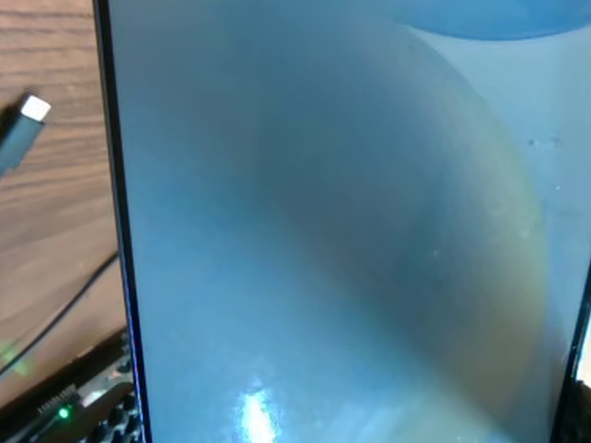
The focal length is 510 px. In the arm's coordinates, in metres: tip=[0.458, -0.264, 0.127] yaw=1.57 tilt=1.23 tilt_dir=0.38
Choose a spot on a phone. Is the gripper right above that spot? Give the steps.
Phone: pixel (373, 99)
Going straight down, the gripper lands at: (330, 412)
Offset right in the image ~ 0.041 m
Offset up in the image ~ 0.026 m
Image right, in the arm's axes = (cos(yaw), sin(yaw)) = (cos(1.57), sin(1.57)) = (0.001, 1.000)
Image up, in the arm's axes = (-sin(yaw), cos(yaw)) = (-1.000, 0.001)
Move = offset right * image right + offset up * image up = 0.041 * (0.001, 1.000) + 0.026 * (-1.000, 0.001) = (-0.026, 0.041) m
Goal = tip + move = (0.458, -0.264) + (-0.026, 0.041) = (0.432, -0.223) m
Distance to move = sqrt((-0.026)**2 + 0.041**2) = 0.049 m
Lined up (within 0.02 m)? 0.049 >= 0.02, so no
